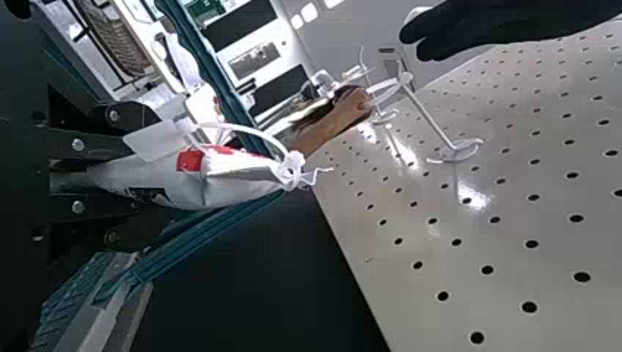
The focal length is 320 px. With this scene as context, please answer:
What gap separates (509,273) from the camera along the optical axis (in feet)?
0.56

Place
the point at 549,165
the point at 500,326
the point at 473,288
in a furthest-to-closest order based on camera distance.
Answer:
1. the point at 549,165
2. the point at 473,288
3. the point at 500,326

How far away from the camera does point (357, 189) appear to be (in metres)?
0.32

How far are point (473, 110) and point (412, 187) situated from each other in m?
0.13

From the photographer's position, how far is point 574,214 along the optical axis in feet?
0.60

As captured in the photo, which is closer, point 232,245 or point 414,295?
point 414,295

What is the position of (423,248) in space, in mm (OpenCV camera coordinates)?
(73, 50, 216)

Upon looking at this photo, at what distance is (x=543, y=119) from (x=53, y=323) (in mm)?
377

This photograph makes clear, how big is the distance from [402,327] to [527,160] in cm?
15.9

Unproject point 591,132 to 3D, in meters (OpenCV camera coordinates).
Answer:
(0.201, -0.030, 0.230)

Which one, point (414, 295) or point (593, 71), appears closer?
point (414, 295)

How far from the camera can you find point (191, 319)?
1.111 feet

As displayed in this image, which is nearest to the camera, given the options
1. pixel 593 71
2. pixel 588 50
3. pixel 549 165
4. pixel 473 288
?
pixel 473 288

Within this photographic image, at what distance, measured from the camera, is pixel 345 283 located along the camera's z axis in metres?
0.26

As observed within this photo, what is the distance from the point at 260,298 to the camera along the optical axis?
0.31 meters

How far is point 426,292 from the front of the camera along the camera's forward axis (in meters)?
0.19

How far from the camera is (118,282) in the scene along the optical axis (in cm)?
17.9

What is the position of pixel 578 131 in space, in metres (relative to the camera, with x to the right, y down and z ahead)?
(0.197, -0.033, 0.237)

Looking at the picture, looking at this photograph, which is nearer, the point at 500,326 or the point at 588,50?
the point at 500,326

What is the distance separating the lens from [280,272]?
32.9cm

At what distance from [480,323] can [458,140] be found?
193 mm

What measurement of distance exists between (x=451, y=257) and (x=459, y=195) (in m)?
0.06

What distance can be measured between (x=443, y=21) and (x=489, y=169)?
11.7 centimetres
